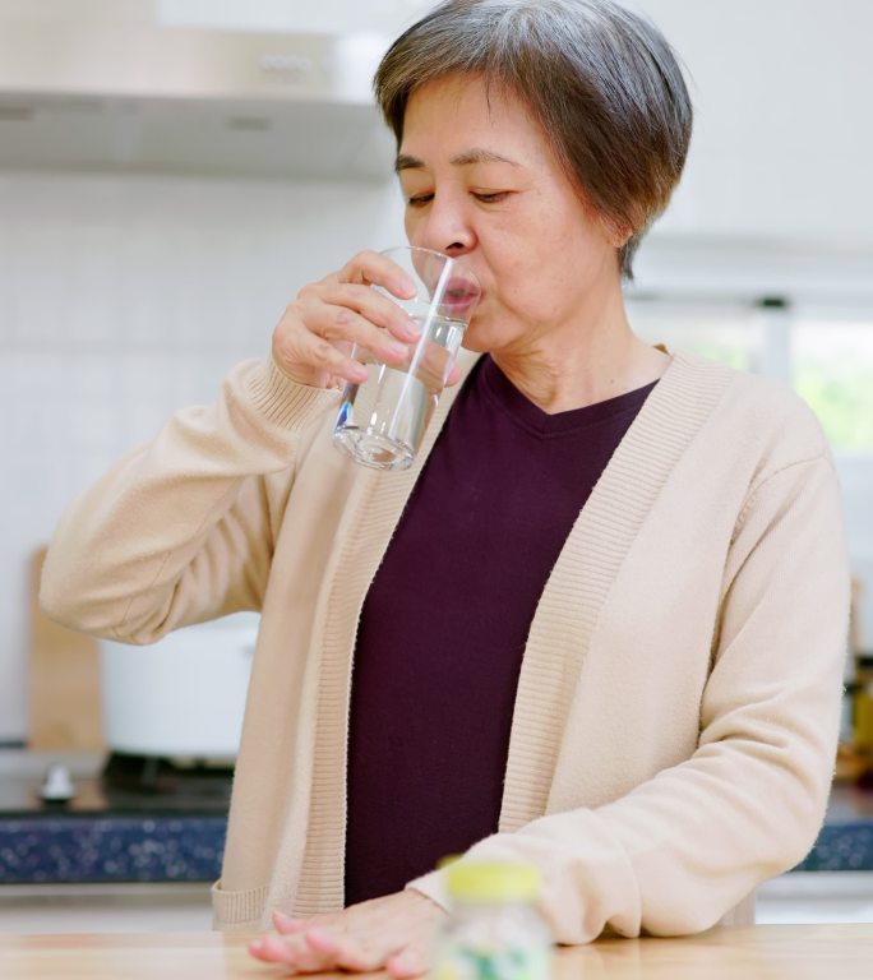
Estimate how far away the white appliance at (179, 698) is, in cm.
277.6
